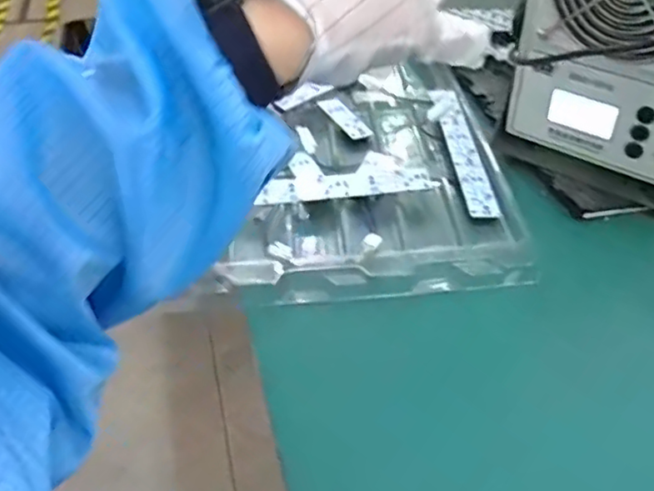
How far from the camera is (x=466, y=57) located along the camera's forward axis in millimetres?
326

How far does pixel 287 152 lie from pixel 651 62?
0.294 m

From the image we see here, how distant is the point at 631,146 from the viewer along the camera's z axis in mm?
492

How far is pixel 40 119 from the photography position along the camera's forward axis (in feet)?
0.870

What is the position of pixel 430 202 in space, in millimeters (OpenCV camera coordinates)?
(85, -35, 510)

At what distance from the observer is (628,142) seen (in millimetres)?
492

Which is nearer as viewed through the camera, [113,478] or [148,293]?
[148,293]

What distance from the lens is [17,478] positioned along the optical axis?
0.704ft

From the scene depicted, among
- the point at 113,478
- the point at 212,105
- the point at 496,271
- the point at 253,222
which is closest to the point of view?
the point at 212,105

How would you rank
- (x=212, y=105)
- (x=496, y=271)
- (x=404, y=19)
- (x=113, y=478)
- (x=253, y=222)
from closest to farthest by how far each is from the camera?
(x=212, y=105), (x=404, y=19), (x=496, y=271), (x=253, y=222), (x=113, y=478)

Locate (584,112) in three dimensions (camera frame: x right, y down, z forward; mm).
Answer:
(208, -107, 501)

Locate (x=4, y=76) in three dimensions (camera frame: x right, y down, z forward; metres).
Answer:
(-0.132, -0.069, 0.261)

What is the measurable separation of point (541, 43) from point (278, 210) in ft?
0.785

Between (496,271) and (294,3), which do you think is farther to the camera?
(496,271)

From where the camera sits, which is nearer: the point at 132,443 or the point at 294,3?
the point at 294,3

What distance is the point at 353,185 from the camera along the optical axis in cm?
50.1

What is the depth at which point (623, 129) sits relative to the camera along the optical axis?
48.8 cm

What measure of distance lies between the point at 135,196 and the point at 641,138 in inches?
15.52

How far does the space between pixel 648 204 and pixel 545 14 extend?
17.3 cm

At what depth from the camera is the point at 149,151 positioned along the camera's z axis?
0.850 ft

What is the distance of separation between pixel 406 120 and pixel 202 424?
0.813 meters

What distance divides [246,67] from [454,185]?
0.264 meters

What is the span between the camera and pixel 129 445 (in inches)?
46.83
